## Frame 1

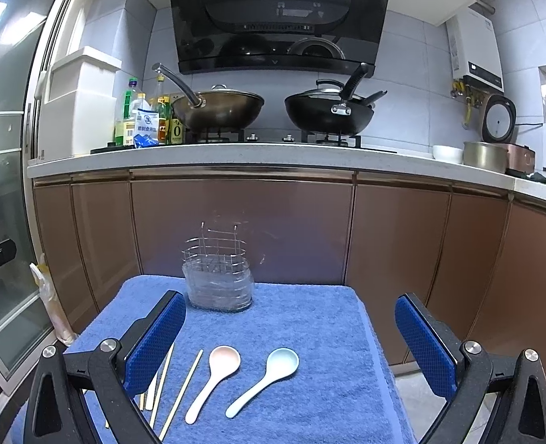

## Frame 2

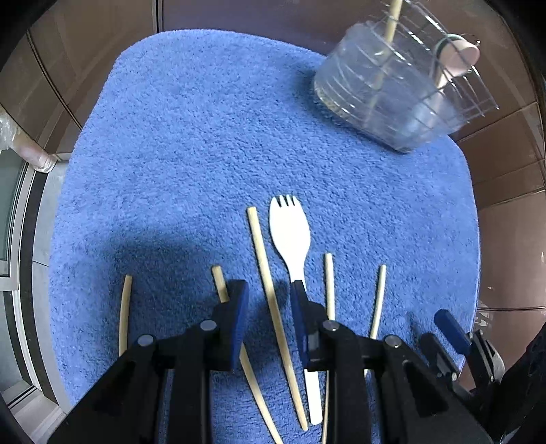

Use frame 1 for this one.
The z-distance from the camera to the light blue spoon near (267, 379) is 31.4 cm.
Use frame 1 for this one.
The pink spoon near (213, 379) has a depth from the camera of 30.7 cm.
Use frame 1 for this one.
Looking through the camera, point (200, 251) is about 60.4 cm away.
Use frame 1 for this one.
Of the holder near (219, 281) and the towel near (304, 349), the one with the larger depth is the holder.
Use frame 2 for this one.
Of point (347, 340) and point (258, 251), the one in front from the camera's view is point (347, 340).
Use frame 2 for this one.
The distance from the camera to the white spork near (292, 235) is 14.1 cm.
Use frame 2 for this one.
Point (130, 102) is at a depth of 12.3 cm.
